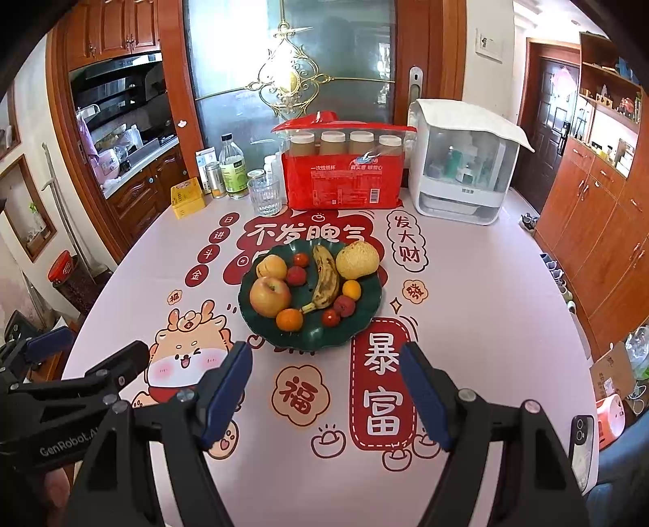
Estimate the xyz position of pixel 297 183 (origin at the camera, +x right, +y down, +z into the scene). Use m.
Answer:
(-0.065, -0.223, 0.548)

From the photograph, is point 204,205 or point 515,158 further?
point 204,205

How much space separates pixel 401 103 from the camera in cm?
52.9

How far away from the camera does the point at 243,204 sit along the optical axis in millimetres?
657

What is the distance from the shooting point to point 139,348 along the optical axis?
0.113 m

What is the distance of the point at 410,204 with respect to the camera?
629 mm

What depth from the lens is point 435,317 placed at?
38.8 centimetres

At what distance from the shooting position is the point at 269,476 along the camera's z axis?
234mm

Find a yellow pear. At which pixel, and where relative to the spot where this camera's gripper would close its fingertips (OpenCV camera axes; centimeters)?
[357, 260], offset (5.0, -6.5, 26.3)

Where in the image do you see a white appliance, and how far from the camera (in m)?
(463, 166), 0.473 m

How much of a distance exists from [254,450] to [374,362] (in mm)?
211

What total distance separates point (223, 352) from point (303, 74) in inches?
27.24

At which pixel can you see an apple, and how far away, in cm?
[269, 296], 35.9 cm

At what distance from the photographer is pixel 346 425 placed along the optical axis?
0.282 metres

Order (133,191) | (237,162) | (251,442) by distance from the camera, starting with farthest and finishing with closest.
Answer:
(133,191), (237,162), (251,442)

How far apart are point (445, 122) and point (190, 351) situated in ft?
2.121

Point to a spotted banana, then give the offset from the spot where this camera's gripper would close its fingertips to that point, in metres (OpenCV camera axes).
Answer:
(324,276), offset (-0.003, -0.041, 0.276)

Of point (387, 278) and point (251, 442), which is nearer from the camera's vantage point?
point (251, 442)

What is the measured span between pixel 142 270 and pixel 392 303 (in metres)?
0.579

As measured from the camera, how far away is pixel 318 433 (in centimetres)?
27.6

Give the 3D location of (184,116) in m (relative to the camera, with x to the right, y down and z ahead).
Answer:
(-0.444, -0.513, 0.561)

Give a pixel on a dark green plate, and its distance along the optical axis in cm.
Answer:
(365, 320), 37.0 cm
